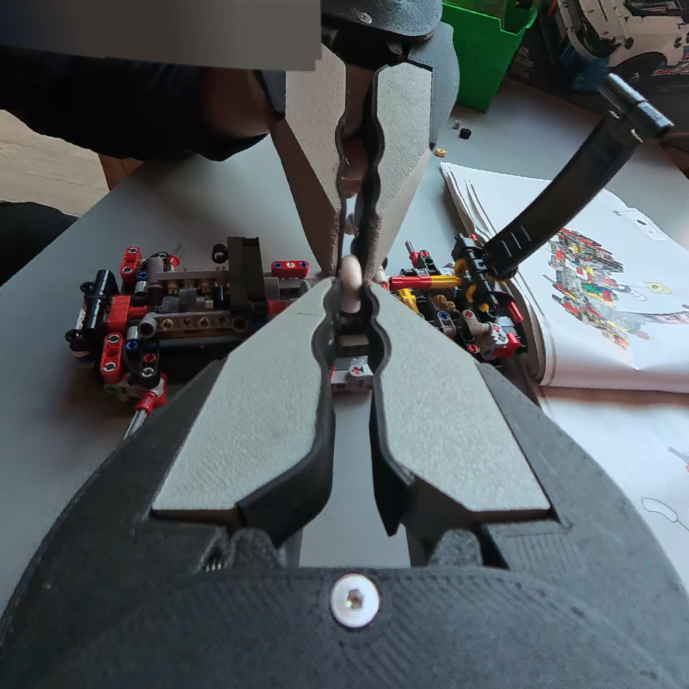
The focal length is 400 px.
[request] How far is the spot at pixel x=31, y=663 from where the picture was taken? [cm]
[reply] around 5.0 cm
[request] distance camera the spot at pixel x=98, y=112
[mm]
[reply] around 300 mm
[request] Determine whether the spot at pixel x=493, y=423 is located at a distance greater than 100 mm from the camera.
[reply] no
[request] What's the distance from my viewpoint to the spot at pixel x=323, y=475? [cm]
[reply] around 7.8 cm
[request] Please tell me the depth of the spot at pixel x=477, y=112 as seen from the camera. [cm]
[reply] around 53.2 cm
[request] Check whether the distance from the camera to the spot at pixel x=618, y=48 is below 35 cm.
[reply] no
